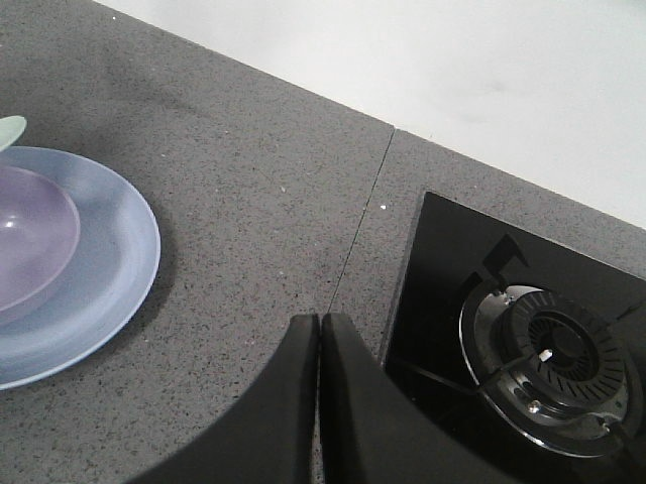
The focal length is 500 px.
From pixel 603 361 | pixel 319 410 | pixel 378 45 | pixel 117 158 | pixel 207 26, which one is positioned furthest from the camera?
pixel 207 26

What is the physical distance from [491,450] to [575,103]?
384 mm

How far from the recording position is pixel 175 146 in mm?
525

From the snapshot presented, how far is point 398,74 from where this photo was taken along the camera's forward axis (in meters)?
0.602

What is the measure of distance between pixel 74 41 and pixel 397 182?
0.416m

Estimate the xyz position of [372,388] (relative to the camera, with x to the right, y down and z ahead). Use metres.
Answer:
(0.008, 0.027, 0.084)

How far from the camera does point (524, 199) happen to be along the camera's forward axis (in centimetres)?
61.5

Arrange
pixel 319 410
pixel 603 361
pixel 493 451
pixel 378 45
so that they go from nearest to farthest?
pixel 319 410 < pixel 493 451 < pixel 603 361 < pixel 378 45

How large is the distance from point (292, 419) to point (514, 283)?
1.516 ft

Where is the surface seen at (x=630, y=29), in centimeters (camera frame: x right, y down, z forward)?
(30.1, -19.3, 49.7)

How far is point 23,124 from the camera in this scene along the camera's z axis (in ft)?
1.053

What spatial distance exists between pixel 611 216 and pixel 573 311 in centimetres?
23.9

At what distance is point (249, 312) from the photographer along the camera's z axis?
0.418 meters

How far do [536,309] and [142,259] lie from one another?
0.341 m

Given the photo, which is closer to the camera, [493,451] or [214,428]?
[214,428]

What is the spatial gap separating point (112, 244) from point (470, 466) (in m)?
0.407

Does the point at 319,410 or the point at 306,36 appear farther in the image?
the point at 306,36

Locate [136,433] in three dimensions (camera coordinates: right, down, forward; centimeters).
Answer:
(-12.6, 14.0, 33.7)

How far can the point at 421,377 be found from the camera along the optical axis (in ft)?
1.350

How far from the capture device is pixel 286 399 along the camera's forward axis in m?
0.079

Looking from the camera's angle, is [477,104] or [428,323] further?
[477,104]

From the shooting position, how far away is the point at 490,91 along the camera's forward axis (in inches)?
22.83

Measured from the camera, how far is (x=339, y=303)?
0.447 meters
